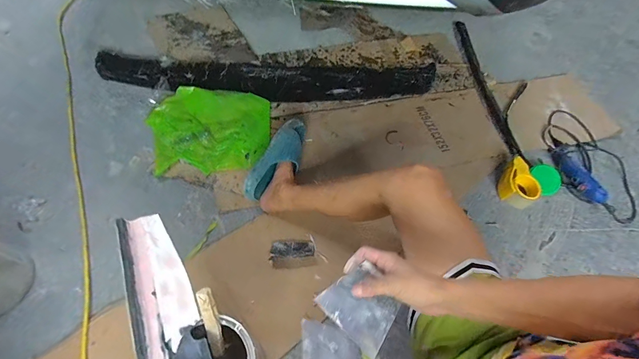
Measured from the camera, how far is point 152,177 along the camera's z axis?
932mm

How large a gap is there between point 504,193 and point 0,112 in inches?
62.94

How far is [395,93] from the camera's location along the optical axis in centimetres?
115.6

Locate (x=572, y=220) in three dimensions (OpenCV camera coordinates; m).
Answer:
(0.737, 0.121, 0.931)

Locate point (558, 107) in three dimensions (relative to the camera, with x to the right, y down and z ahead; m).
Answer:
(0.882, -0.267, 1.178)

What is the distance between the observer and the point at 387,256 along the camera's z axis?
1.502 feet

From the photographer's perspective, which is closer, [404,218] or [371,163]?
[404,218]

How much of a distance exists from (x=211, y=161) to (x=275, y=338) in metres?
0.522

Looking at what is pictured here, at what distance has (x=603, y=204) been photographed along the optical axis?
3.100 feet

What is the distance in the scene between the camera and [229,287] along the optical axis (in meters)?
0.784

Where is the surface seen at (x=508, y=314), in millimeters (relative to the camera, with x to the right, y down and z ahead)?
(232, 166, 393)

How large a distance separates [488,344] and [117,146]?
1.069 m

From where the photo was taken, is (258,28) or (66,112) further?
(258,28)

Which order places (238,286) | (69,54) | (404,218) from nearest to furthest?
(404,218)
(238,286)
(69,54)

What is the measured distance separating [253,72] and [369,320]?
3.223 feet

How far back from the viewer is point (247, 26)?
131.0cm

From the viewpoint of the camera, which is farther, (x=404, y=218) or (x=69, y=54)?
(x=69, y=54)

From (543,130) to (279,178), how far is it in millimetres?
917

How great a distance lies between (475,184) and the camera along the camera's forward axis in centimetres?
97.1

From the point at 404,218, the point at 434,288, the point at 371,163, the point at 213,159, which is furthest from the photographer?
the point at 371,163

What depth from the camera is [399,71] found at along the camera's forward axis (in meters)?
1.210

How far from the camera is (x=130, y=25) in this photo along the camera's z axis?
1268 mm

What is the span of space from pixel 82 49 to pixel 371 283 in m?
1.358
